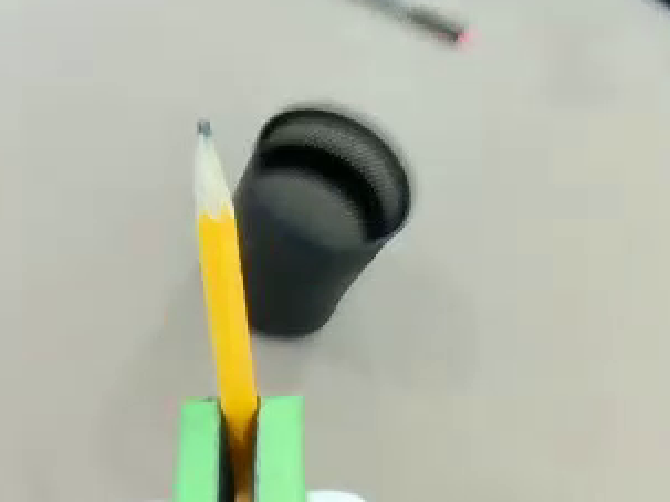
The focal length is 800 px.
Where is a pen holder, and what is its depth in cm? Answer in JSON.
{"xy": [326, 186], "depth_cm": 42.5}
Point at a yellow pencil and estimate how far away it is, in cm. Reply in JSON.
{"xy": [222, 273], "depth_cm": 13.5}
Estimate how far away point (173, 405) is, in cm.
40.3
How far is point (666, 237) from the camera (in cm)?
57.4
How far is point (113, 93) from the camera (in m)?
0.50
